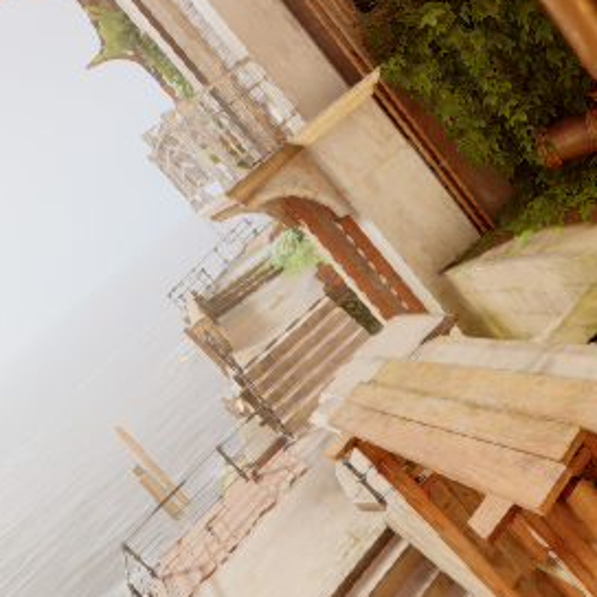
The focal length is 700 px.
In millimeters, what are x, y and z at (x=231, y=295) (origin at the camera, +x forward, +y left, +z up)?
(25908, 2181, 245)

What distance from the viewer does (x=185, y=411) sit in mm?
58267

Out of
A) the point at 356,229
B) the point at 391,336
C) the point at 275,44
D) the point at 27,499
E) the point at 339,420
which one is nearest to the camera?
the point at 339,420

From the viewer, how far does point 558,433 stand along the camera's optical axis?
2.79 meters

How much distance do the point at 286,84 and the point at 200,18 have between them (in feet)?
6.44

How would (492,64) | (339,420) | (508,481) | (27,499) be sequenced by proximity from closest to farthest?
(508,481) < (339,420) < (492,64) < (27,499)

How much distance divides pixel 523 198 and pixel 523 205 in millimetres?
139

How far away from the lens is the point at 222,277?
3008 cm

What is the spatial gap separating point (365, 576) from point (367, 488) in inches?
42.3

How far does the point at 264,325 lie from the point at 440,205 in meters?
11.1

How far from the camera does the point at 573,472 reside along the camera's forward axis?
281 centimetres

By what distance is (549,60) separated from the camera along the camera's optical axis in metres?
7.46

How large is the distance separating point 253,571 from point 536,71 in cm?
848

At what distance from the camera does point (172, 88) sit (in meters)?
24.2

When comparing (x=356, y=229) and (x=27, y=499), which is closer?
(x=356, y=229)

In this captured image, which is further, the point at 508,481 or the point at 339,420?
the point at 339,420

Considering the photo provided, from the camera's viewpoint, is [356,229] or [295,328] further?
[295,328]

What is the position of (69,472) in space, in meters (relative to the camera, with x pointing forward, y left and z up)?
(71.47, 20.14, -15.44)

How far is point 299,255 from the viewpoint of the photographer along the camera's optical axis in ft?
76.2

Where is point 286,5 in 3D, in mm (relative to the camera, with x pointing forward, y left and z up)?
(8201, 124, 3512)

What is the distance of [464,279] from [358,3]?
12.3ft

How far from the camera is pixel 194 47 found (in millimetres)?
10449

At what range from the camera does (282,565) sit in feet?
36.1
